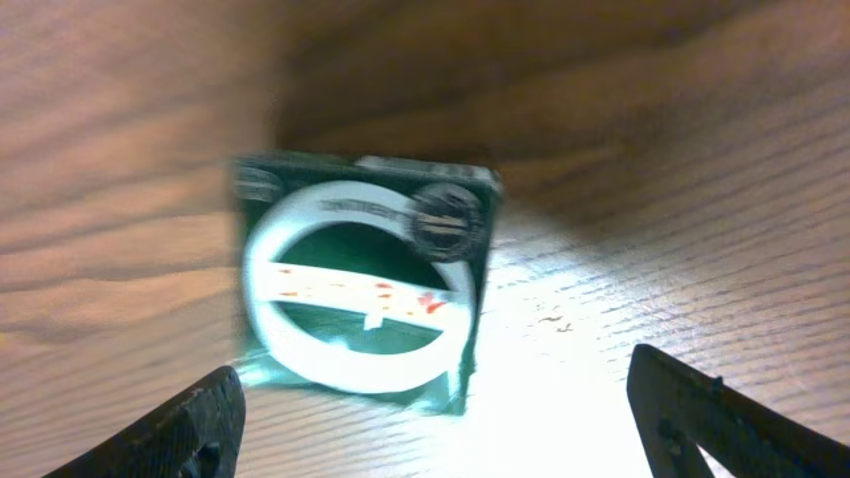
- the green packet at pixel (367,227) offset from gripper (L/R): left by 1.2 cm
- measured depth of the green packet: 10.0 cm
- TCP vertical move in camera frame for the green packet: up
